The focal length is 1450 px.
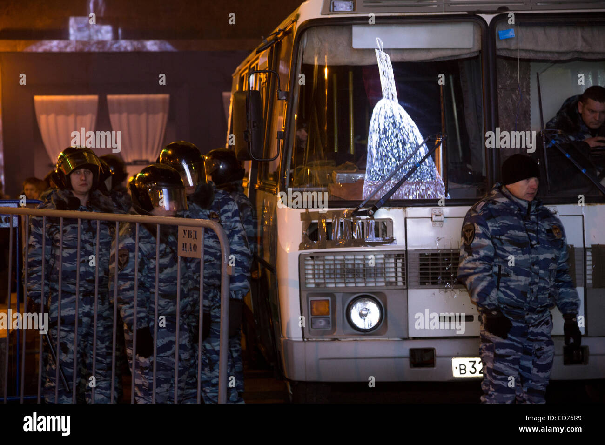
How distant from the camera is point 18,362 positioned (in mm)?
11594

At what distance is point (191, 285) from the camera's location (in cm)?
1022

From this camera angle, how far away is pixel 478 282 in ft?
30.1

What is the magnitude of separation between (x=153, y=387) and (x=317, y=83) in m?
2.62

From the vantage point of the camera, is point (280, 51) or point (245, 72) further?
point (245, 72)

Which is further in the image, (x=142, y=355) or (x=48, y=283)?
(x=48, y=283)

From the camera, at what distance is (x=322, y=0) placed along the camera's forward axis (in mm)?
9961

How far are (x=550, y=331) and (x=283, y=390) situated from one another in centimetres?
454

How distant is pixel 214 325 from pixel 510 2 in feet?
10.4

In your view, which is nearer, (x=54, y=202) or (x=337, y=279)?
(x=337, y=279)

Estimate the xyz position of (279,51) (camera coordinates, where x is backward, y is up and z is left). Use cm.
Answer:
(-1122, 133, 18)

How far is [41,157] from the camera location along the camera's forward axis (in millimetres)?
32906

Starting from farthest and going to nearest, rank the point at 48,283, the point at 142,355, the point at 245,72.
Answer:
the point at 245,72 > the point at 48,283 > the point at 142,355

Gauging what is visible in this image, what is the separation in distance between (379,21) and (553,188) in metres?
1.69

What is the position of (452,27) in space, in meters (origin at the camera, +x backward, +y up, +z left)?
(-10.02, 1.35, -1.04)

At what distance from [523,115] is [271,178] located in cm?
209

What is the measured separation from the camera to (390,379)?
9812mm

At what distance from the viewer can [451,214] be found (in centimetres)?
991

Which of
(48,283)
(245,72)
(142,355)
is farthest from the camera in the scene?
(245,72)

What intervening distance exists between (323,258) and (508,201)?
51.1 inches

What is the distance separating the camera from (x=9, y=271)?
9.91 meters

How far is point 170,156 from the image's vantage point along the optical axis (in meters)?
11.8

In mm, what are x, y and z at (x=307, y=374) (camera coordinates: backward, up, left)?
(-9812, -1034, -33)
